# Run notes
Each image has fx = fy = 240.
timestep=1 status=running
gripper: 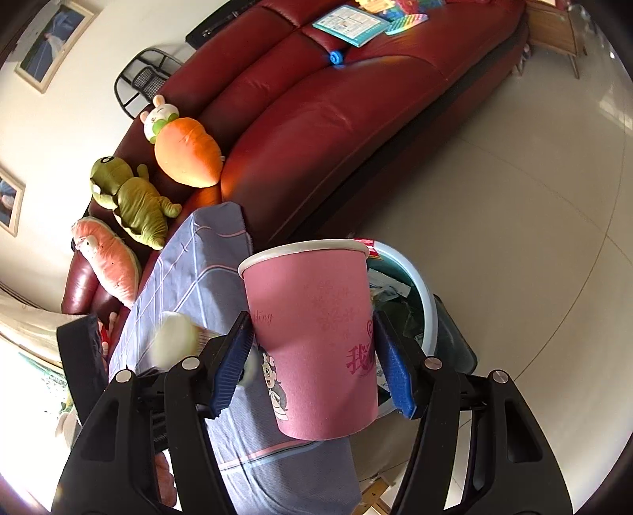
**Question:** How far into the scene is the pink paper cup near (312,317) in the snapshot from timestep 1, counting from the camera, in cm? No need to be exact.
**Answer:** 9 centimeters

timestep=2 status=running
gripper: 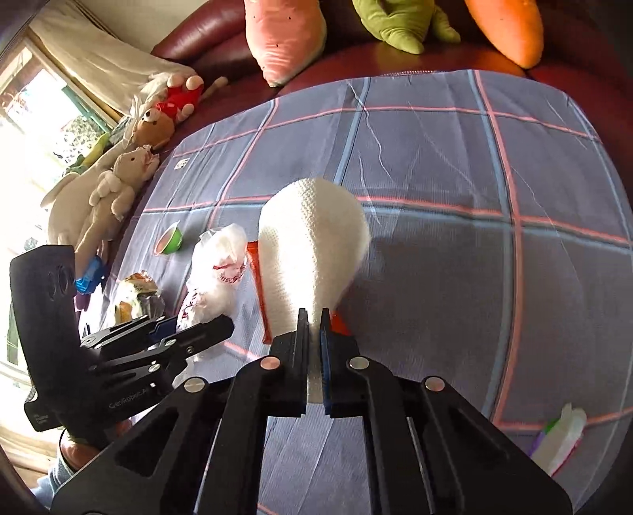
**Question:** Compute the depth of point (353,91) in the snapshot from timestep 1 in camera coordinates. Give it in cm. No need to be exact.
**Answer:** 51 centimeters

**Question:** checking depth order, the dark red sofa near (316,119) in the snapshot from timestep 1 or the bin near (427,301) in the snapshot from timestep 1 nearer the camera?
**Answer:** The bin

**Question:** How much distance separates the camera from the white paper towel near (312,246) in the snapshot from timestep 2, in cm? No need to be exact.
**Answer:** 13 centimeters

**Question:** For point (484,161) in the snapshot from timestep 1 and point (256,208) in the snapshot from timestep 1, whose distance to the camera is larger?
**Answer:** Point (484,161) in the snapshot from timestep 1

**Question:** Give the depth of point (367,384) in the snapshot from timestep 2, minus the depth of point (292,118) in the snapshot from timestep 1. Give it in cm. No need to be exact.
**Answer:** -52 centimeters

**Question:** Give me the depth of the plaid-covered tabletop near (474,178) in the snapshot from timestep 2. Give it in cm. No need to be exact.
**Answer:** 18 centimeters

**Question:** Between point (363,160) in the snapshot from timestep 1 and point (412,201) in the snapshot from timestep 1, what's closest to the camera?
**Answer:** Point (363,160) in the snapshot from timestep 1

